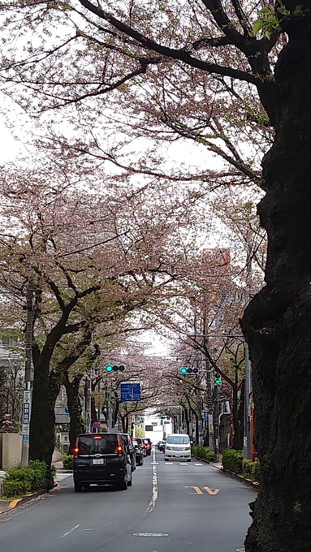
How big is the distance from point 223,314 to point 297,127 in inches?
1163

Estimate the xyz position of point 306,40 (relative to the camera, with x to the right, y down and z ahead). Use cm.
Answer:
(125, -195, 605)

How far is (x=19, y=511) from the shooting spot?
16062 millimetres

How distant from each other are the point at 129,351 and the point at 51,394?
30095 mm

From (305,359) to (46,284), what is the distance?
17609 millimetres

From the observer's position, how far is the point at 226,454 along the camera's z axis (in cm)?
3241

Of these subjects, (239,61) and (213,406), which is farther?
(213,406)

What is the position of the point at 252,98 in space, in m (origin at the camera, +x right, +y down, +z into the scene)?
(1.73, -3.17, 13.09)

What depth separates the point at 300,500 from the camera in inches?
185

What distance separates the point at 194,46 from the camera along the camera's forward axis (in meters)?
9.16

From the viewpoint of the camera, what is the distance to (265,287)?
231 inches

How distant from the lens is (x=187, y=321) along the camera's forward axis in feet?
116

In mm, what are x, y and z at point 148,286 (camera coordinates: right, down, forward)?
(-223, 310, 22312)

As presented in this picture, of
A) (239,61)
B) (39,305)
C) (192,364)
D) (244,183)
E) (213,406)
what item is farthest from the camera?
(192,364)

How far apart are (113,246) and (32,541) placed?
38.8 feet

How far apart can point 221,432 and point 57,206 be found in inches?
2050

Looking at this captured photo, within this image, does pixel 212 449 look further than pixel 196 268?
Yes

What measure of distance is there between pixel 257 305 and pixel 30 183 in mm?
14444

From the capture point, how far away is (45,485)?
21.3 m

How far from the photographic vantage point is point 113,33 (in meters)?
9.98

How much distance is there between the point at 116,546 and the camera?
1053 cm

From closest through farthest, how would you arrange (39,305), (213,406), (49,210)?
(49,210), (39,305), (213,406)

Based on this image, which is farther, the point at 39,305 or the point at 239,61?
the point at 39,305
